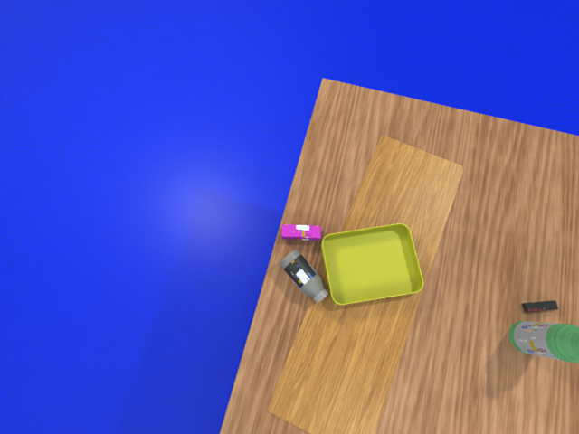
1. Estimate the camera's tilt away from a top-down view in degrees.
15 deg
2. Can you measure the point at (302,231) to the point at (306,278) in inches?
4.0 inches
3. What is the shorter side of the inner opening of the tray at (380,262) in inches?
5.5 inches
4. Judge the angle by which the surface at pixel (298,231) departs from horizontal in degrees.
2 deg
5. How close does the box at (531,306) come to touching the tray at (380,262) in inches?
8.3 inches
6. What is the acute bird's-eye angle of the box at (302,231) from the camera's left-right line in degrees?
2 deg
